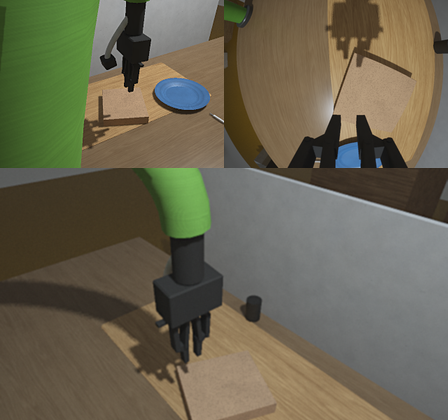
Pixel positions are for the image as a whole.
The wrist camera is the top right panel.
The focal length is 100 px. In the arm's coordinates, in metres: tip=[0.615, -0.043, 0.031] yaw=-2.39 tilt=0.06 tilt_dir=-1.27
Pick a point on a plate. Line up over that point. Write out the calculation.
Plate: pixel (350, 159)
Going straight down, the gripper lands at: (347, 93)
Gap right in the picture ≈ 0.012 m
Gap up in the picture ≈ -0.241 m
Picture right, in the arm's axes = (cos(yaw), sin(yaw)) = (cos(-2.39), sin(-2.39)) = (-0.731, -0.683)
Picture up, in the arm's axes = (-sin(yaw), cos(yaw)) = (0.683, -0.731)
Move = gap right × picture right + gap up × picture up = 0.012 × (-0.731, -0.683) + (-0.241) × (0.683, -0.731) = (-0.173, 0.168) m
Goal = tip + move = (0.615, -0.043) + (-0.173, 0.168) = (0.442, 0.125) m
Length of the move = √((-0.173)² + 0.168²) = 0.241 m
Lined up before the move (within 0.02 m)? 0.241 ≥ 0.02, so no
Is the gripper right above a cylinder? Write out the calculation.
Cylinder: pixel (443, 46)
Going straight down, the gripper lands at: (347, 93)
Gap right in the picture ≈ 0.250 m
Gap up in the picture ≈ 0.125 m
Picture right, in the arm's axes = (cos(yaw), sin(yaw)) = (cos(-2.39), sin(-2.39)) = (-0.731, -0.683)
Picture up, in the arm's axes = (-sin(yaw), cos(yaw)) = (0.683, -0.731)
Move = gap right × picture right + gap up × picture up = 0.250 × (-0.731, -0.683) + 0.125 × (0.683, -0.731) = (-0.097, -0.262) m
Goal = tip + move = (0.615, -0.043) + (-0.097, -0.262) = (0.518, -0.305) m
Length of the move = √((-0.097)² + (-0.262)²) = 0.279 m
Lined up (within 0.02 m)? 0.279 ≥ 0.02, so no
